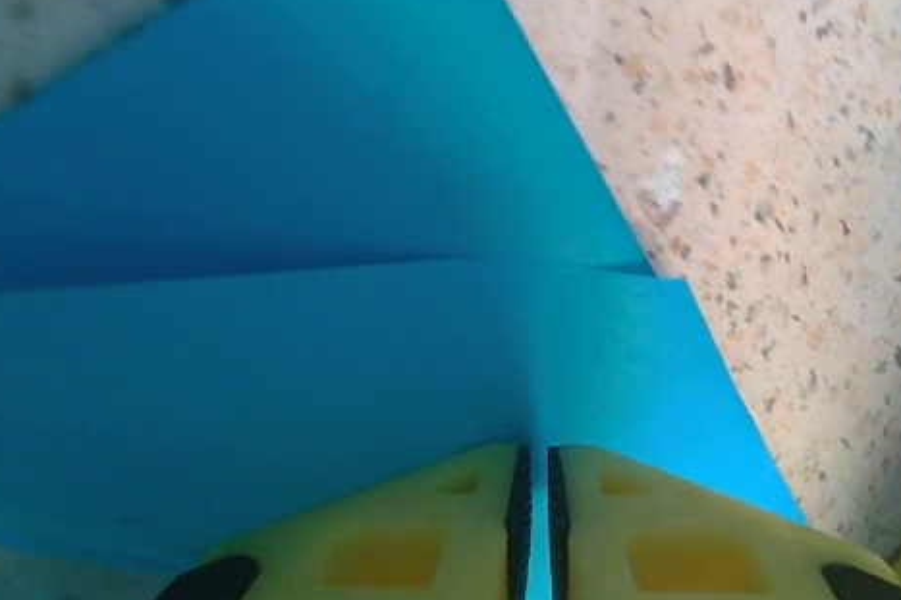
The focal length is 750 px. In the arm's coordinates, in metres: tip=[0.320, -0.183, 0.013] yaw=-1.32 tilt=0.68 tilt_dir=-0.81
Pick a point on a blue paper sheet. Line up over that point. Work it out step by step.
Blue paper sheet: pixel (346, 107)
Spot straight below the gripper: (529, 472)
Error right in the image ≈ -0.021 m
Error up in the image ≈ 0.046 m
Image right, in the arm's axes = (cos(yaw), sin(yaw)) = (cos(-1.32), sin(-1.32)) = (0.248, -0.969)
Image up, in the arm's axes = (-sin(yaw), cos(yaw)) = (0.969, 0.248)
Move = error right · image right + error up · image up = -0.021 · (0.248, -0.969) + 0.046 · (0.969, 0.248) = (0.039, 0.032) m
Goal = tip + move = (0.320, -0.183) + (0.039, 0.032) = (0.359, -0.151) m
Length of the move = √(0.039² + 0.032²) = 0.050 m
Lined up before moving (within 0.02 m)? 0.050 ≥ 0.02, so no
